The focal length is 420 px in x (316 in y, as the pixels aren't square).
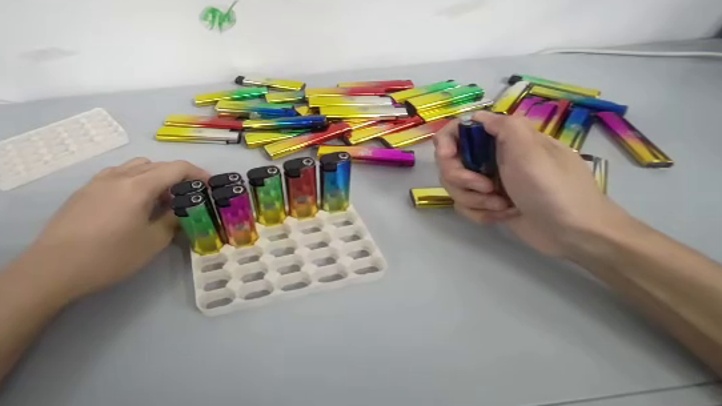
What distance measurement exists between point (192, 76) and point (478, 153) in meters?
0.330

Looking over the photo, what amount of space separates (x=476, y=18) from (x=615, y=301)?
1.203 feet

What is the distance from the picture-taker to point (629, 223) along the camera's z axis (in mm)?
263

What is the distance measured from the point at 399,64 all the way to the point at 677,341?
36.7cm

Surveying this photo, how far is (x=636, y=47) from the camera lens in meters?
0.556

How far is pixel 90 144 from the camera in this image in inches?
13.78

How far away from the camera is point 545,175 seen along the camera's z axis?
0.814 ft

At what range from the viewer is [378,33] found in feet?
1.435

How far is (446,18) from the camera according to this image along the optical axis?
0.443 metres

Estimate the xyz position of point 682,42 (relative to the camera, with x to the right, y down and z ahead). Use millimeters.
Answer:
(401, -268, 570)

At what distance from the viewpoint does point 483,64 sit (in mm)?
520

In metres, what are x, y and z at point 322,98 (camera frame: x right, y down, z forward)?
(-0.035, -0.132, 0.403)

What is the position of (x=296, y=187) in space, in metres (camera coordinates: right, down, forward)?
(-0.045, -0.014, 0.301)

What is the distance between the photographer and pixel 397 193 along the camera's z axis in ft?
1.176

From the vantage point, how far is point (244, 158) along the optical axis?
14.06 inches
